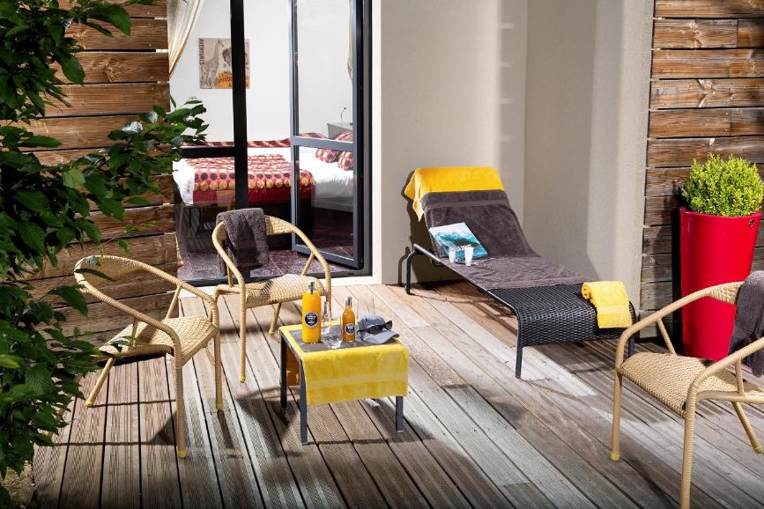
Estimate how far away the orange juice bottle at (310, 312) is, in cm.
383.4
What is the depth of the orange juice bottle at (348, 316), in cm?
383.4
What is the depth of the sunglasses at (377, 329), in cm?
395.7
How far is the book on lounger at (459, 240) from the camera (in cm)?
575.0
